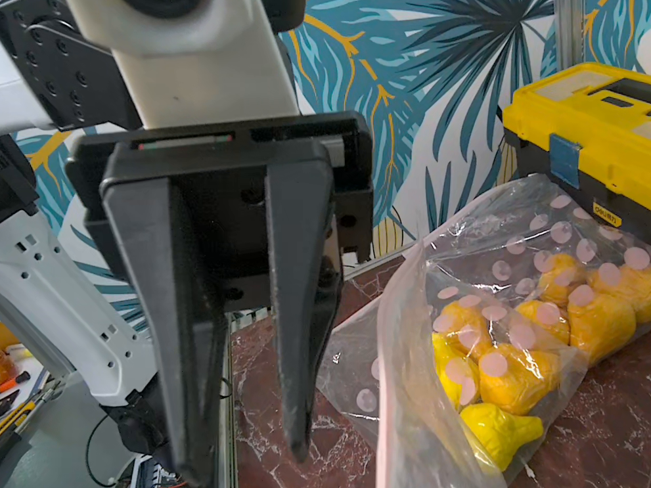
Report the depth value at the spot at pixel <73, 318>. (in centimetres) Format: JSON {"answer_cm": 43.6}
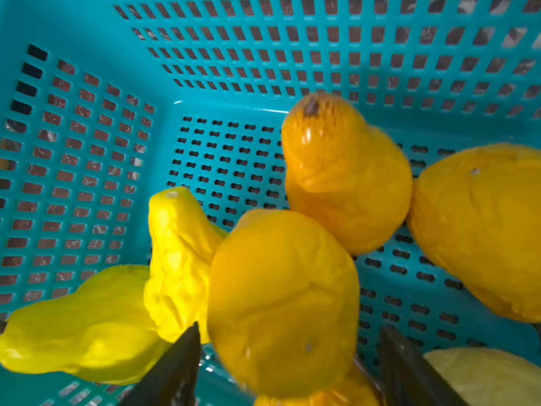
Report the depth value at the spot at pixel <500, 368>. (in centimetres) Format: JSON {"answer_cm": 9.6}
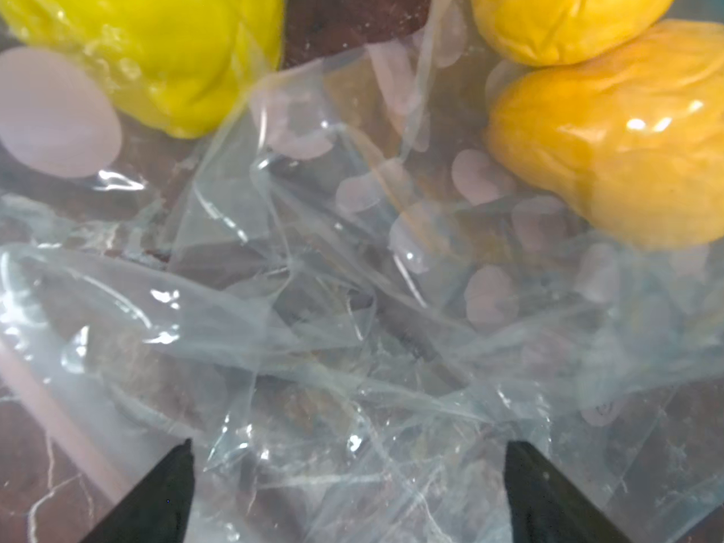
Report the depth value at the spot at pixel <478, 413>. (in centimetres) Format: JSON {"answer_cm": 17.2}
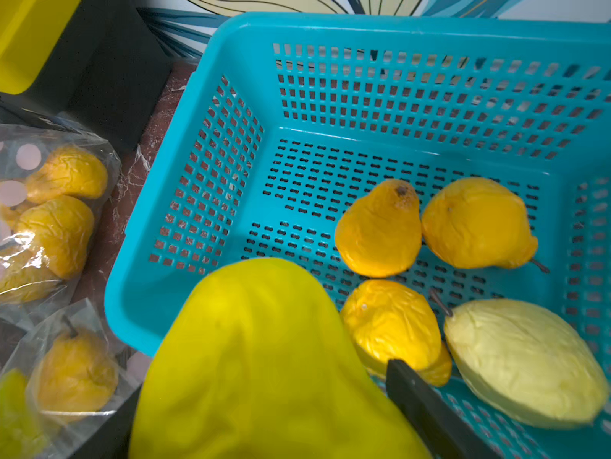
Report the depth value at the spot at pixel <583, 271>. (in centimetres) Format: JSON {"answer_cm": 21.1}
